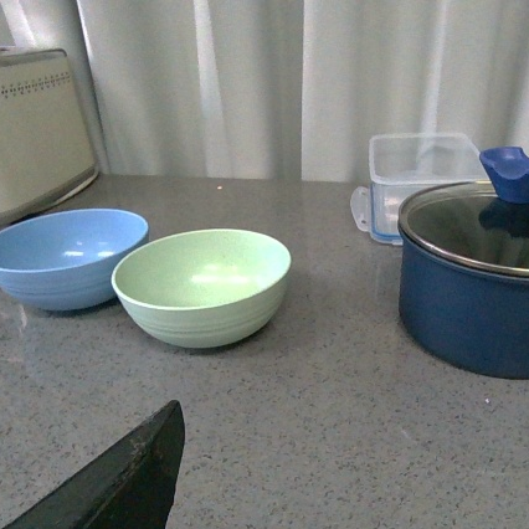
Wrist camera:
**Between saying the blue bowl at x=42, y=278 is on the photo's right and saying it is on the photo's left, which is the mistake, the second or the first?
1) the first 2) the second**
1)

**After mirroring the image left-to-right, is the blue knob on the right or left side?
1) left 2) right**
1)

